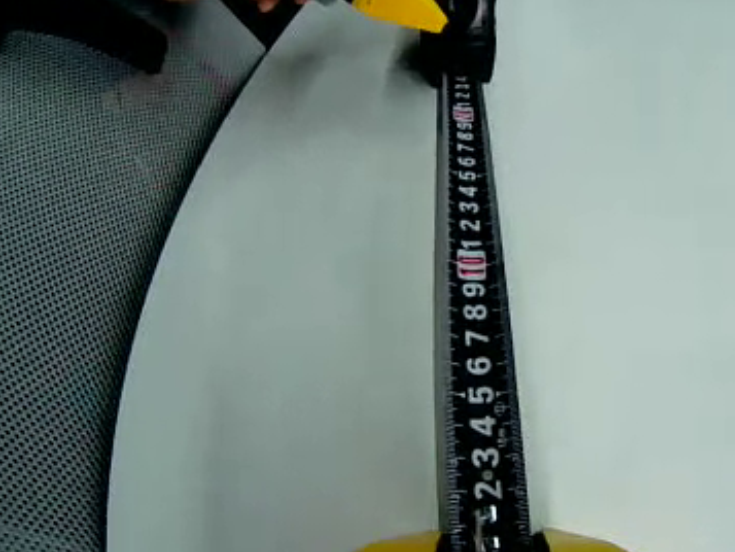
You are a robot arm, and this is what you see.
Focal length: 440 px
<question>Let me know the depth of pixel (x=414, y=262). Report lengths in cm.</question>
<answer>Close to 17.9 cm.</answer>
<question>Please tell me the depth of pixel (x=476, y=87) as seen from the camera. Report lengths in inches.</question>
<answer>It's 8.8 in away.</answer>
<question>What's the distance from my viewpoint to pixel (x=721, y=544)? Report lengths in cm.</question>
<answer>The camera is 8.5 cm from pixel (x=721, y=544).</answer>
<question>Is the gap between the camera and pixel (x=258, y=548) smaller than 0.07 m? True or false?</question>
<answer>false</answer>
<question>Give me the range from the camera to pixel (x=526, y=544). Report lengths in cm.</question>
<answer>It's roughly 9.6 cm from the lens.</answer>
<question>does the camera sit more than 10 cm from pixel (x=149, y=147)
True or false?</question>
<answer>true</answer>
